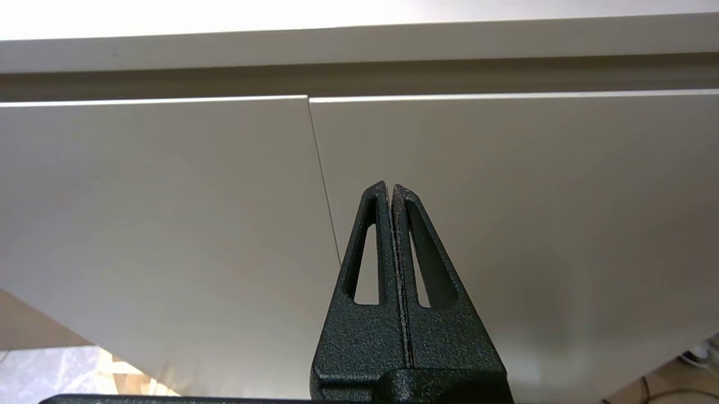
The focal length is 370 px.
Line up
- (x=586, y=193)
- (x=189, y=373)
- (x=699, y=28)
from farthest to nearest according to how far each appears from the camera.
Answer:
(x=189, y=373)
(x=586, y=193)
(x=699, y=28)

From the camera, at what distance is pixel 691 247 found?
36.2cm

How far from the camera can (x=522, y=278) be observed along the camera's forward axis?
41.5 centimetres

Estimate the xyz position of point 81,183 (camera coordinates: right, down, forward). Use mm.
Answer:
(-257, -22, 333)

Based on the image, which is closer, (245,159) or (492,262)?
(245,159)

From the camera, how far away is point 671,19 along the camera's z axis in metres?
0.220

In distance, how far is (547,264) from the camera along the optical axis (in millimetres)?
394

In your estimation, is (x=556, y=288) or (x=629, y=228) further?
(x=556, y=288)

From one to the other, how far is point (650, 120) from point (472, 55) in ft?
0.459

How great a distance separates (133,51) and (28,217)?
254mm

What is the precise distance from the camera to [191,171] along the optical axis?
0.315m

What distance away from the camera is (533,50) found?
23.7 cm

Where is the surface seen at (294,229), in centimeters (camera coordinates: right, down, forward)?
(-6.6, 2.2, 36.8)

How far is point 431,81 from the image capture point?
0.254 metres

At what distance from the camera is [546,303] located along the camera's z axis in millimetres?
457

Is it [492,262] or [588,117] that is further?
[492,262]

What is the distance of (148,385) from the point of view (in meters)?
0.885

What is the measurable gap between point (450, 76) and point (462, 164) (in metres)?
0.072

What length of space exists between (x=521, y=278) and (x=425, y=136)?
23.6 cm

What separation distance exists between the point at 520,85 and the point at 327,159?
152 millimetres

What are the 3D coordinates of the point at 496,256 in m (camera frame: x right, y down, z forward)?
(0.144, 0.052, 0.385)

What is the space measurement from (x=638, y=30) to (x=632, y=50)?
0.042ft

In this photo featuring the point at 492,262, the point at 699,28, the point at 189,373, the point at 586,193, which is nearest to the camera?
the point at 699,28
